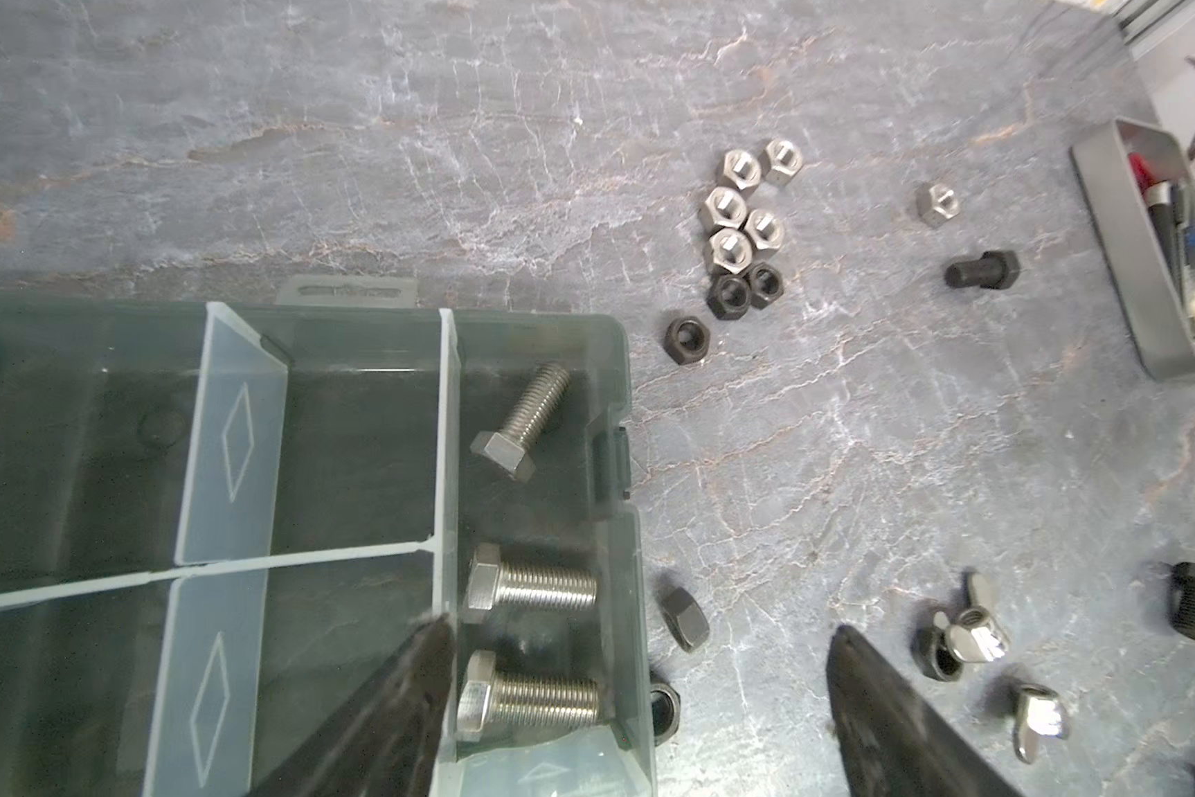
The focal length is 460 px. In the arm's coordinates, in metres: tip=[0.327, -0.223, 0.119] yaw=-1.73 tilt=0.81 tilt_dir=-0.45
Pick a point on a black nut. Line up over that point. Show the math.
Black nut: at (687, 334)
Where the gripper would land: (564, 592)
Error right in the image ≈ 0.062 m
Error up in the image ≈ 0.114 m
Image right, in the arm's axes = (cos(yaw), sin(yaw)) = (cos(-1.73), sin(-1.73)) = (-0.159, -0.987)
Image up, in the arm's axes = (-sin(yaw), cos(yaw)) = (0.987, -0.159)
Move = error right × image right + error up × image up = 0.062 × (-0.159, -0.987) + 0.114 × (0.987, -0.159) = (0.103, -0.079) m
Target = tip + move = (0.327, -0.223) + (0.103, -0.079) = (0.430, -0.302) m
Distance to move = √(0.103² + (-0.079)²) = 0.130 m
Lined up to begin with (within 0.02 m)? 0.130 ≥ 0.02, so no
